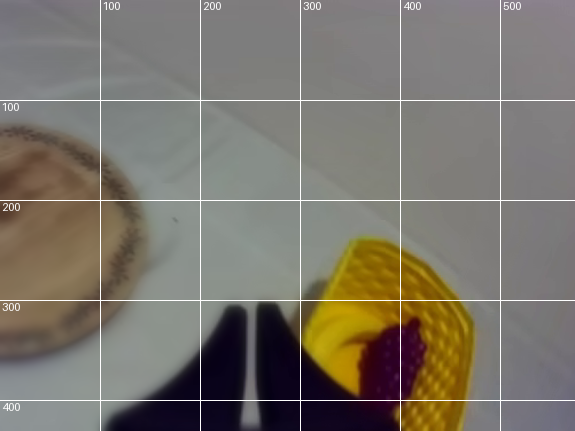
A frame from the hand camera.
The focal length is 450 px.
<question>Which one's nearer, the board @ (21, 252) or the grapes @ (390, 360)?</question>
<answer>the board</answer>
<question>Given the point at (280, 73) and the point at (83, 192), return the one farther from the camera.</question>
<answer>the point at (280, 73)</answer>
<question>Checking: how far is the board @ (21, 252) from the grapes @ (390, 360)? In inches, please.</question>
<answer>15.3 inches</answer>
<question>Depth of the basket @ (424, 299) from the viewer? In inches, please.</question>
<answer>18.9 inches</answer>
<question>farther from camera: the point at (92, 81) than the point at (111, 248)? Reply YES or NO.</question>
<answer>YES</answer>
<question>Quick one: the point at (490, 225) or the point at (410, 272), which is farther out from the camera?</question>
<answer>the point at (490, 225)</answer>
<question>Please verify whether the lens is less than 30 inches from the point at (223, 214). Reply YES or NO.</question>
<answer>YES</answer>
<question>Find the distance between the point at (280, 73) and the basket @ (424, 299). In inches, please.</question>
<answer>14.7 inches</answer>
